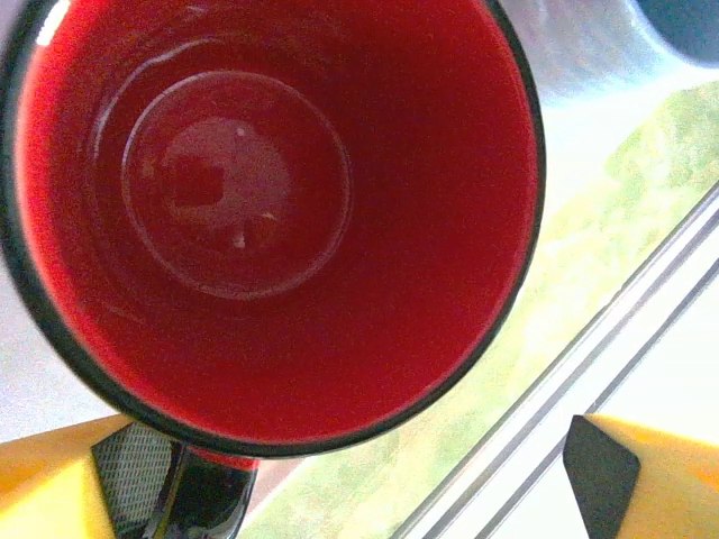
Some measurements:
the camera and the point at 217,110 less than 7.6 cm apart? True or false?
false
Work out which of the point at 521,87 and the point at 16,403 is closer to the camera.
the point at 521,87
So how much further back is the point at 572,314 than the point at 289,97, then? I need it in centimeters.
9.3 cm
